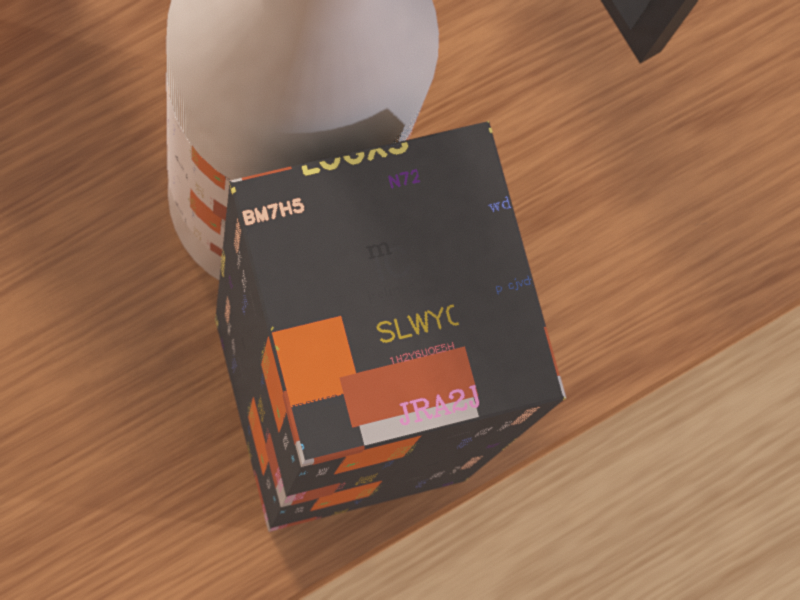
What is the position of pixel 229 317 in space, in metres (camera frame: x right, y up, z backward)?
(-0.055, -0.006, -0.707)

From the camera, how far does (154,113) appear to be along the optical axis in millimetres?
796

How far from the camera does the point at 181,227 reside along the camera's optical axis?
30.15 inches

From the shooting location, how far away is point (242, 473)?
775mm

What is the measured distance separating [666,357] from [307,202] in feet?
0.83

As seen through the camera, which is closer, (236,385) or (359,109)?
(359,109)

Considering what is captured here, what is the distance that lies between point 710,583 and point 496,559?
16.3cm

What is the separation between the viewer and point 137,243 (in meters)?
0.79

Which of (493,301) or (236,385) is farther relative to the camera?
(236,385)

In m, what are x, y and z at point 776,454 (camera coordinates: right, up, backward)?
(0.287, -0.118, -1.675)

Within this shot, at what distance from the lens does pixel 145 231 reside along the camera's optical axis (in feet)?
2.58

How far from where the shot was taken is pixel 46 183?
0.79m

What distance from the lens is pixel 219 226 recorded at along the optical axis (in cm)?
70.6

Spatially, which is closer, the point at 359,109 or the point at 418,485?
the point at 359,109

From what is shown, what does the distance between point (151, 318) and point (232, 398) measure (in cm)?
4.1

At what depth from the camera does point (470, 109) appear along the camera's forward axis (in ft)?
2.65

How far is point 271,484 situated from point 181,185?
100 mm
